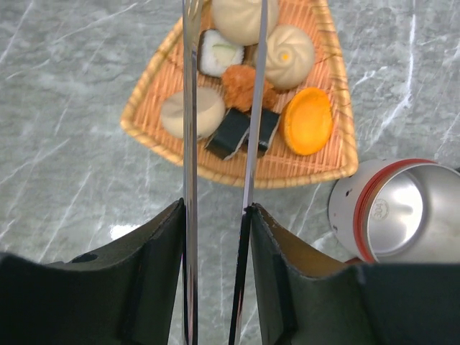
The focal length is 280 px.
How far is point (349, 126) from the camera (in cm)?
27.8
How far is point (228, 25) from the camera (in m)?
0.24
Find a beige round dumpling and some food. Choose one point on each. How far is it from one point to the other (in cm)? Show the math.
Beige round dumpling: at (235, 17), depth ≈ 23.2 cm
Food: at (290, 46), depth ≈ 25.2 cm
Gap in the image plane ≈ 5.2 cm
Depth gap = 25.2 - 23.2 = 2.0 cm
Total distance = sqrt(gap in the image plane^2 + depth gap^2) = sqrt(5.2^2 + 2.0^2) = 5.6 cm
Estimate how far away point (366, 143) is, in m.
0.32
